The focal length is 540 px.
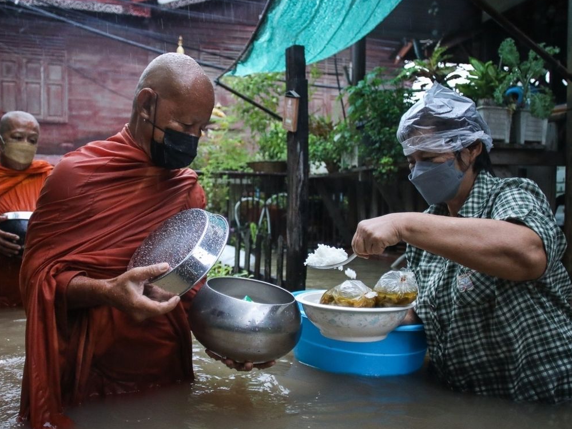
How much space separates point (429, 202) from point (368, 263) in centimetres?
505

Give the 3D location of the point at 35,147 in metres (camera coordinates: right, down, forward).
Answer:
(-2.19, -0.59, 4.65)

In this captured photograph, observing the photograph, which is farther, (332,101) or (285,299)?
(332,101)

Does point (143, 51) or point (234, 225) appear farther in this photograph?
point (143, 51)

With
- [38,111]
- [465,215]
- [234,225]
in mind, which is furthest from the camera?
[38,111]

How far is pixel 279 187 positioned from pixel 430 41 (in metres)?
4.11

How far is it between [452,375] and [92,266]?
1.78 meters

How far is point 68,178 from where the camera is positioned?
217 cm

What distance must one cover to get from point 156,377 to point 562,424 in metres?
1.78

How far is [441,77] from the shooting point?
6.72m

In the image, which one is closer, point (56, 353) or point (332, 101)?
point (56, 353)

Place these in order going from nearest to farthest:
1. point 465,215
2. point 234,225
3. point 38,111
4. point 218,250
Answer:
point 218,250 < point 465,215 < point 234,225 < point 38,111

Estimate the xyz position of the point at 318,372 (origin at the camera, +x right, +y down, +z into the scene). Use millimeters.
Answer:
(177, 881, 3034)

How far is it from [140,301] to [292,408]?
96cm

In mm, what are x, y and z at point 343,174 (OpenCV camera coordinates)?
(859, -609, 8315)

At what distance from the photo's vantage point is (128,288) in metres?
1.91

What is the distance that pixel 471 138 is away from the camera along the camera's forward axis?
2.48 m

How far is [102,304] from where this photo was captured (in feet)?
6.76

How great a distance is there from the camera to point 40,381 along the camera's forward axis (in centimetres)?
204

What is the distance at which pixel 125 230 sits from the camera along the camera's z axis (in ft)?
7.52

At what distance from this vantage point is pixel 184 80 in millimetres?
2232

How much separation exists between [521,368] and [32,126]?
4.15m

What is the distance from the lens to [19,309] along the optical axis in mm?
4791
